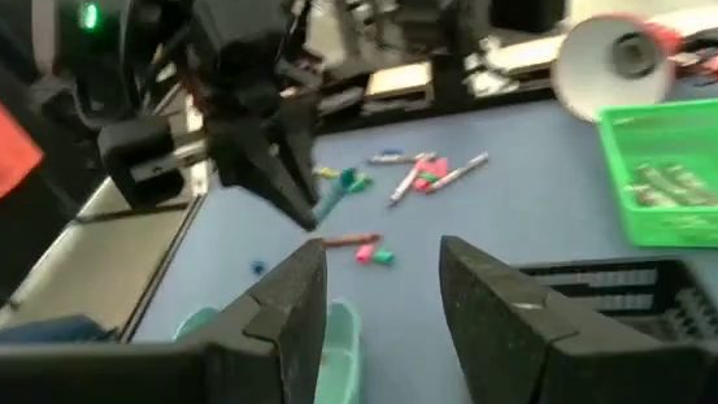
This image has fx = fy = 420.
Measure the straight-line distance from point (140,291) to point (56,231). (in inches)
about 76.3 in

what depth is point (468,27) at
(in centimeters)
about 52.5 cm

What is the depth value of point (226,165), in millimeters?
about 268 mm

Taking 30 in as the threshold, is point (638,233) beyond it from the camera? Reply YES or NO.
NO

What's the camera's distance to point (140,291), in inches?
about 18.9 in

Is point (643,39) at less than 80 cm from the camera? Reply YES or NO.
YES

